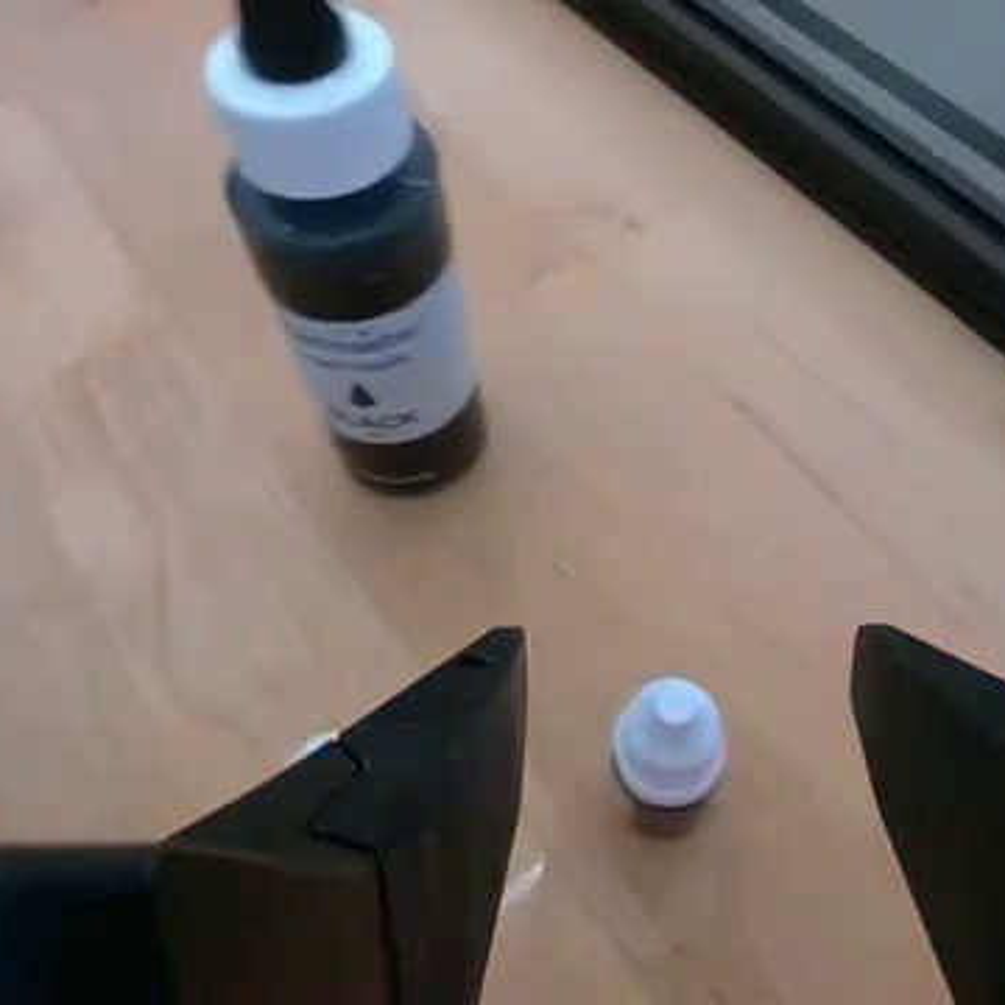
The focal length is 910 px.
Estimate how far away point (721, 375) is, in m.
0.216
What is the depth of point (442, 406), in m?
0.177
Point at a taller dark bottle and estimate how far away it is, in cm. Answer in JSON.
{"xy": [358, 274], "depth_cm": 14.2}
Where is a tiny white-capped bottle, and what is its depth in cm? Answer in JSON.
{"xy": [668, 746], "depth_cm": 15.3}
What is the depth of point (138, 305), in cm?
23.0
